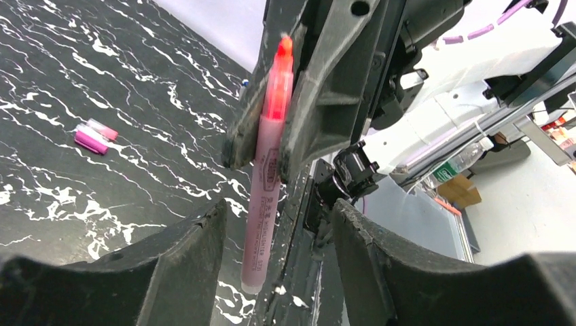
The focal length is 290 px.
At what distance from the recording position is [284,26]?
0.384 ft

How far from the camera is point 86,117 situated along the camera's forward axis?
1.351 feet

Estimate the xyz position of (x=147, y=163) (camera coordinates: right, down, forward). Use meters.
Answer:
(-0.196, -0.004, 0.426)

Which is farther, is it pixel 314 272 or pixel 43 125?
pixel 314 272

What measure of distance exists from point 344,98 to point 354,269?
8.0 cm

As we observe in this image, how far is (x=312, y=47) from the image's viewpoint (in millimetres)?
124

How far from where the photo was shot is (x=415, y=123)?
0.457 m

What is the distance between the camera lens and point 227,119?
0.579m

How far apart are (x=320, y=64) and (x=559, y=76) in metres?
0.420

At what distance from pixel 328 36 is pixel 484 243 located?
2762 mm

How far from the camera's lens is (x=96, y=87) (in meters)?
0.448

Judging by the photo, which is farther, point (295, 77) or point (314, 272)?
point (314, 272)

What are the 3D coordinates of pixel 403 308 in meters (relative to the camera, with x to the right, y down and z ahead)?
(0.025, 0.030, 0.061)

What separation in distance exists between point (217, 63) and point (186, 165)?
30.9 centimetres

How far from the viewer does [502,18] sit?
1.042ft

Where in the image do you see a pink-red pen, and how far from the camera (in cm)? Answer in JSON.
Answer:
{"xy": [267, 178], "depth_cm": 10.6}

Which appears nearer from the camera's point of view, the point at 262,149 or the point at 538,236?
the point at 262,149

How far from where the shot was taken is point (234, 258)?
41.9cm
